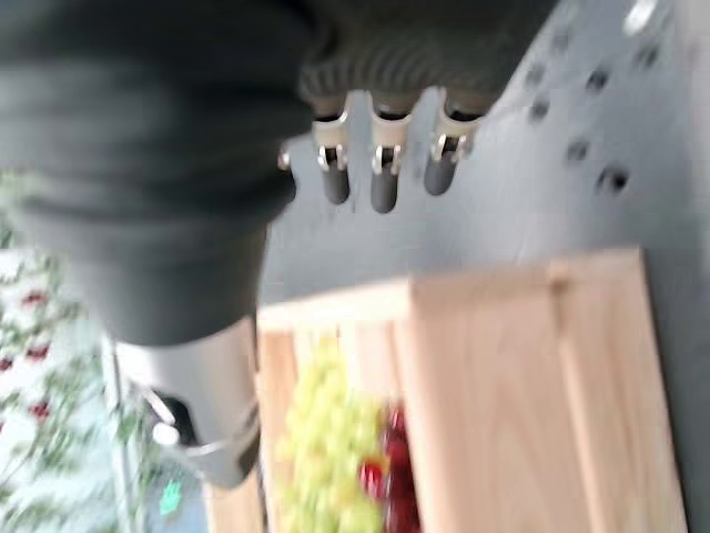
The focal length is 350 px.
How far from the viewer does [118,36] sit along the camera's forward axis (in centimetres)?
3.8

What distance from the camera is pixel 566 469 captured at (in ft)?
0.39

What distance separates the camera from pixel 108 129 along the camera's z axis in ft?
0.14

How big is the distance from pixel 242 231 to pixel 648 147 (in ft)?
0.60

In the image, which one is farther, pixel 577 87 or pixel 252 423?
pixel 577 87

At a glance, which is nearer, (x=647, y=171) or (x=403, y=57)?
(x=403, y=57)

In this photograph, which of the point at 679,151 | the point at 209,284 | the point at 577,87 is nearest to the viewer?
the point at 209,284

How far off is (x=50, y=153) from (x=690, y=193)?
0.21 metres

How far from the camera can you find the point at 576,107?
0.17m

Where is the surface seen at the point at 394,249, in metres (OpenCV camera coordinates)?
(0.048, -0.027, 0.282)

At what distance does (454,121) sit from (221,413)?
0.11 m

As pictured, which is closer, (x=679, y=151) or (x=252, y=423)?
(x=252, y=423)

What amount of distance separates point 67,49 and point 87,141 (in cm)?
1.0

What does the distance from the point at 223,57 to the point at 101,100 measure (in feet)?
0.05

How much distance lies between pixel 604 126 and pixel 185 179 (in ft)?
0.63

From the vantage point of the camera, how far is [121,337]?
6.4cm

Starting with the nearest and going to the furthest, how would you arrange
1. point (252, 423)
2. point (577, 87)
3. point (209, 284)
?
point (209, 284), point (252, 423), point (577, 87)

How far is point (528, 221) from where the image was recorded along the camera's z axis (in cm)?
19.2

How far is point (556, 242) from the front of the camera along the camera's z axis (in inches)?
7.16

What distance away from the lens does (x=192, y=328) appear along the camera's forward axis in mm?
64

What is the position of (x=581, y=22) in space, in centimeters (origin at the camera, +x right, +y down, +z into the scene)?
(11.8, -12.5, 16.4)

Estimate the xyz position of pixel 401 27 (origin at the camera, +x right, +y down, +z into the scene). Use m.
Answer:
(0.011, -0.042, 0.058)

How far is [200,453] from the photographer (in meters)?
0.08
